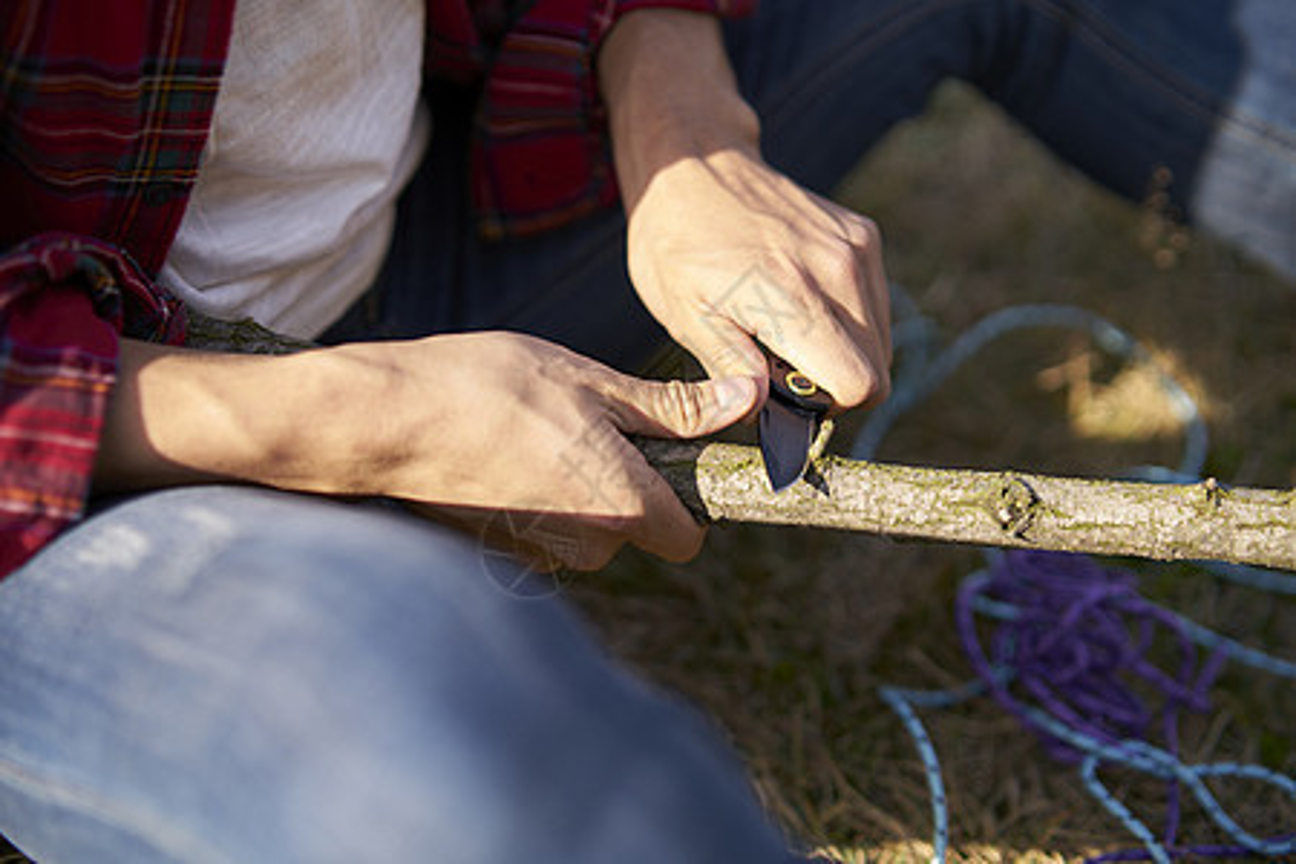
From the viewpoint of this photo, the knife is 836 millimetres away.
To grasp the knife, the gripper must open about 29 millimetres.
